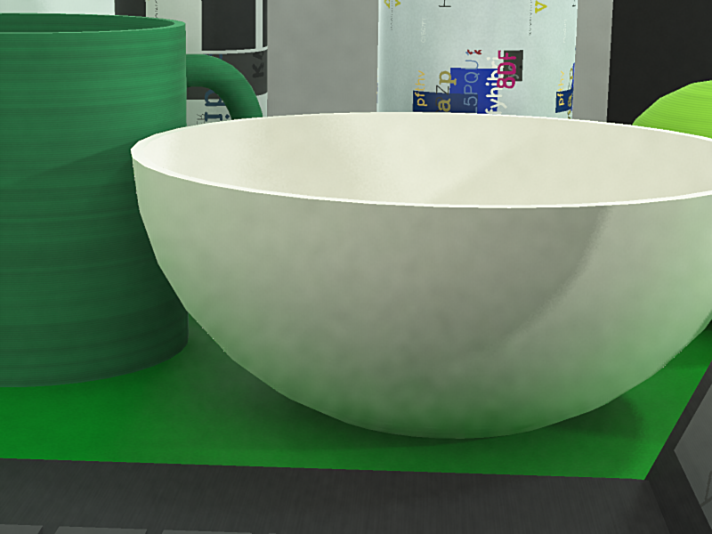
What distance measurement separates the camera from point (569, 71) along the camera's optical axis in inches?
18.43

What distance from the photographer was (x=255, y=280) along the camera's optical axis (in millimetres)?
317

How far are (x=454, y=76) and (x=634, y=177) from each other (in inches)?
2.62

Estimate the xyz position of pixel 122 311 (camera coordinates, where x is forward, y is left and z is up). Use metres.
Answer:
(0.395, 0.063, -0.012)

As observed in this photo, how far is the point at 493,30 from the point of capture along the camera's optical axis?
448 millimetres

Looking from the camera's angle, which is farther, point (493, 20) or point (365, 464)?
point (493, 20)

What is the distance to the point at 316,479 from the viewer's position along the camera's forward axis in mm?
292

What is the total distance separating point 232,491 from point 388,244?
0.059 meters

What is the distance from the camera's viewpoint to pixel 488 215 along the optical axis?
29.5 centimetres

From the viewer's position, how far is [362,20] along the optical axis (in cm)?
333.2

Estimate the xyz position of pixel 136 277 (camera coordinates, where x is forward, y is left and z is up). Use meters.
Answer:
(0.397, 0.059, -0.003)

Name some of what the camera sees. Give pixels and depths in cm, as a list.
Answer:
- mug (84, 190): 38.1 cm

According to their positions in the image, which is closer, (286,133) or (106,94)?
(106,94)

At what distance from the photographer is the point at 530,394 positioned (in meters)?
0.325

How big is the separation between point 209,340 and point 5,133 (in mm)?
95

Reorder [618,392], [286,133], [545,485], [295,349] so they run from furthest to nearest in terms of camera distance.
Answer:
[286,133], [618,392], [295,349], [545,485]

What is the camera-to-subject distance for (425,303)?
11.95 inches

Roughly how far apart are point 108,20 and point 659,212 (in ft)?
0.684
